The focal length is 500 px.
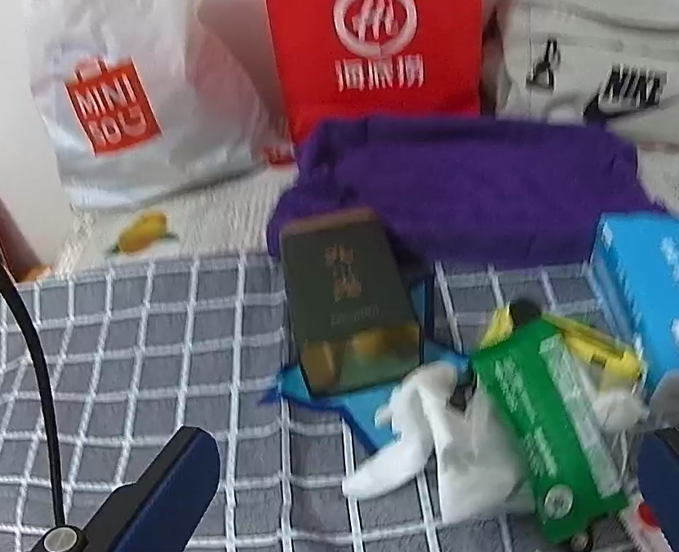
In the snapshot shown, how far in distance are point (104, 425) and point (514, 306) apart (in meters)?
0.308

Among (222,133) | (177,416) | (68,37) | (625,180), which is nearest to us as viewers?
(177,416)

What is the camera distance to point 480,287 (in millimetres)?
394

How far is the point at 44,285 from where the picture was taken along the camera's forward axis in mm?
432

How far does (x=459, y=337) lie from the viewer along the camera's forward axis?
0.363 m

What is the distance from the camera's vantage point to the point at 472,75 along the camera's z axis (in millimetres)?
515

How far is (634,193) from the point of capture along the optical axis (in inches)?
16.75

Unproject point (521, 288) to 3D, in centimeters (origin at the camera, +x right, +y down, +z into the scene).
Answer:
(14.8, 1.0, 39.0)

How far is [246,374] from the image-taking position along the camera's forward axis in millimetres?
361

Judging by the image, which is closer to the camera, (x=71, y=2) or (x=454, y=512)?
(x=454, y=512)

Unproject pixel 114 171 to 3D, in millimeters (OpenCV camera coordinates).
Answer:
(-248, -112, 501)

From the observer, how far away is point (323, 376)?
325 millimetres

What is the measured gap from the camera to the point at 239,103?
52.2 cm

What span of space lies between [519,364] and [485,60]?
42.6 cm

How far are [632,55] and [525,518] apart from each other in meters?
0.527

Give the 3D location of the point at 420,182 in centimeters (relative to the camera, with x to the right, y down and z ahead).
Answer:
(8.2, -9.6, 50.5)

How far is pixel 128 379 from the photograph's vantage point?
37.0 cm

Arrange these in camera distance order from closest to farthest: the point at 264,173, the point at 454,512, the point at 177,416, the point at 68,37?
1. the point at 454,512
2. the point at 177,416
3. the point at 68,37
4. the point at 264,173

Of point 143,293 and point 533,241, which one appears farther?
point 143,293

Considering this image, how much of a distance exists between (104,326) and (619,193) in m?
0.506

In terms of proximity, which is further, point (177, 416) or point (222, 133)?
point (222, 133)

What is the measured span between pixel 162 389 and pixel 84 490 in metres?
0.101

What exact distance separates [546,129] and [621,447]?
39.1 centimetres
